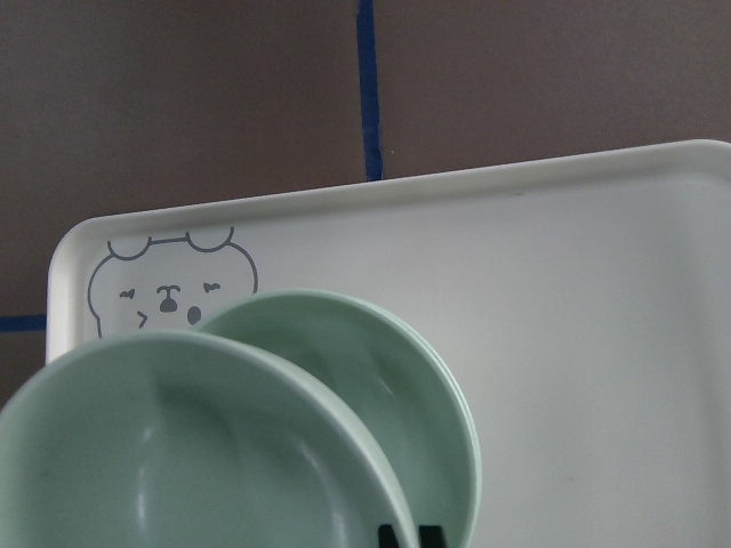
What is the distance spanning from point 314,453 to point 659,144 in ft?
0.674

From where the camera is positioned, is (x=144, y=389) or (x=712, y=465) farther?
(x=712, y=465)

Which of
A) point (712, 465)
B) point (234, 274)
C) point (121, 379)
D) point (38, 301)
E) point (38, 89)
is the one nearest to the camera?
point (121, 379)

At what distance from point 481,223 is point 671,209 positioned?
8.5 cm

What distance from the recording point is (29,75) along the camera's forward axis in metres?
0.358

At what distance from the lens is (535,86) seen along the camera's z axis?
10.47 inches

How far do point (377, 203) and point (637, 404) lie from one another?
6.11 inches

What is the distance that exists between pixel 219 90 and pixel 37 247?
156 millimetres

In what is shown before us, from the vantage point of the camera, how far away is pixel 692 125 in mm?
244

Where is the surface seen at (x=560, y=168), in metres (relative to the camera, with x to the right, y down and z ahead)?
(0.093, -0.050, 0.254)

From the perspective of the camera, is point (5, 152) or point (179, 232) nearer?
point (179, 232)

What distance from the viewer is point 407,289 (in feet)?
0.881

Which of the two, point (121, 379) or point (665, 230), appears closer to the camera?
point (121, 379)

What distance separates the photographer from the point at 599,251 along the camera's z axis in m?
0.247

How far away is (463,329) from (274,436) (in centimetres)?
11.1

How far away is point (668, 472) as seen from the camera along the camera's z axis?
0.228 m

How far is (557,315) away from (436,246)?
67 millimetres

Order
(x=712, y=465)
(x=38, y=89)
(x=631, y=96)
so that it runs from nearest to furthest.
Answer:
(x=712, y=465), (x=631, y=96), (x=38, y=89)

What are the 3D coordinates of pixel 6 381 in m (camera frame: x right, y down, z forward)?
(-0.227, 0.069, 0.331)

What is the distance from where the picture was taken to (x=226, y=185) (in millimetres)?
306

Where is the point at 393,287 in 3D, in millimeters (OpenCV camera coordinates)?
(14, 8, 271)

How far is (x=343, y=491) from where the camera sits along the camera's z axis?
18.3cm

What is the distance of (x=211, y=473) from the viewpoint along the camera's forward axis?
18.8cm
